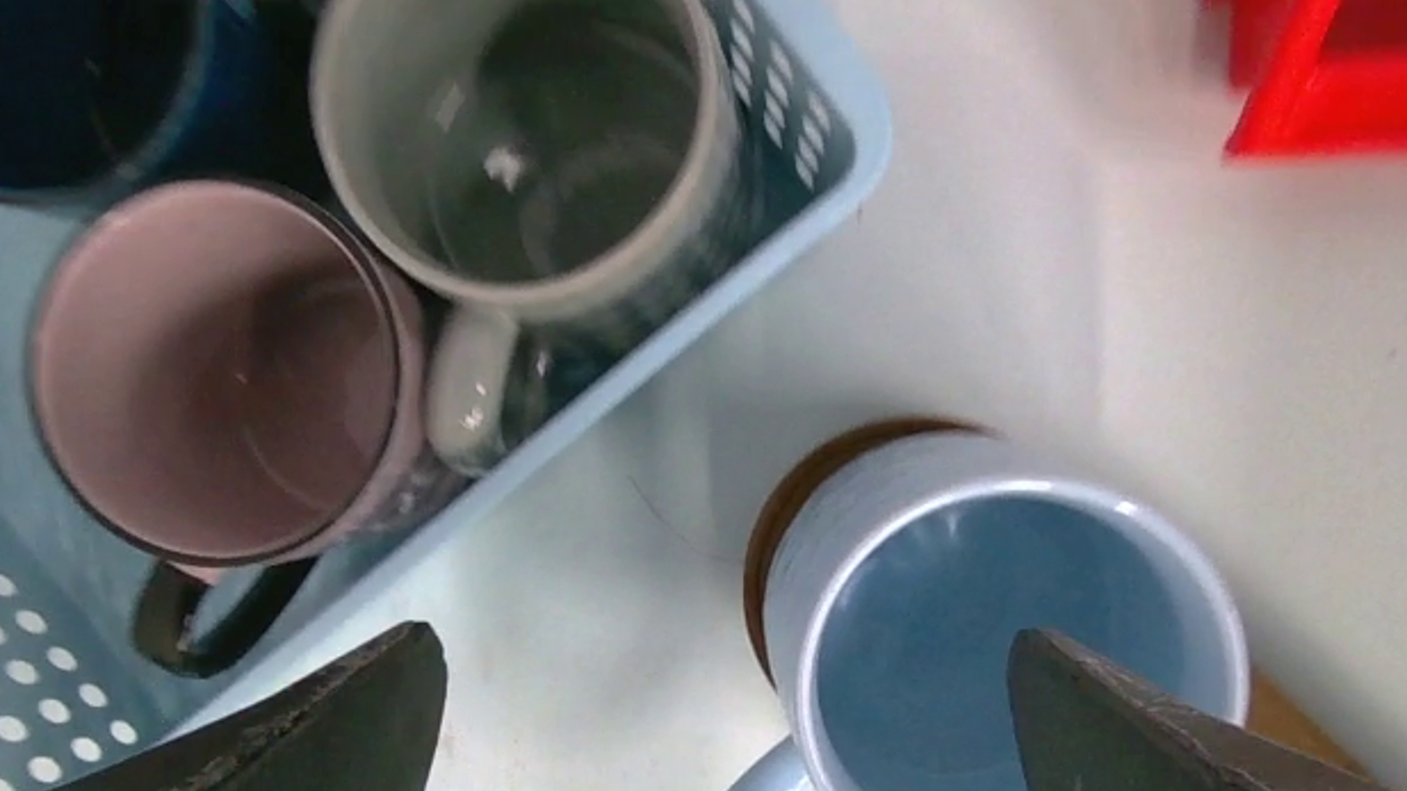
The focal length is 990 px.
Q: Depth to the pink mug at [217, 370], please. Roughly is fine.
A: 11 in or so.
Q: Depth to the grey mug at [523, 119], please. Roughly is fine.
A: 12 in or so.
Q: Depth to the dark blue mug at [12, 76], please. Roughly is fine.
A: 10 in or so.
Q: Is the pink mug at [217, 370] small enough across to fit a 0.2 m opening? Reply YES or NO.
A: YES
